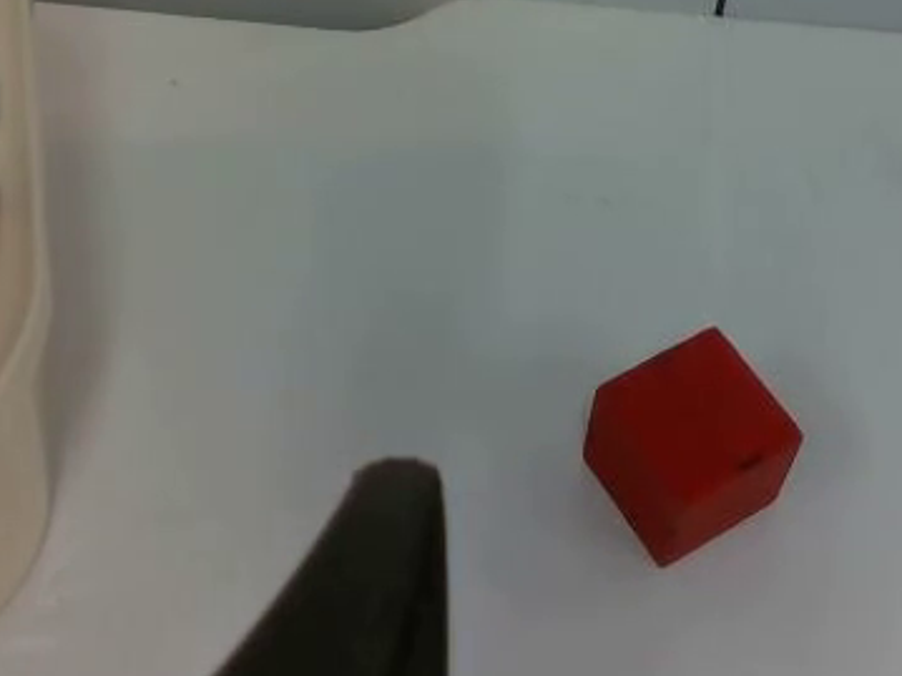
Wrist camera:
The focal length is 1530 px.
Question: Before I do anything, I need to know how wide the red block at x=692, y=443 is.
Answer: Around 2.7 inches across.

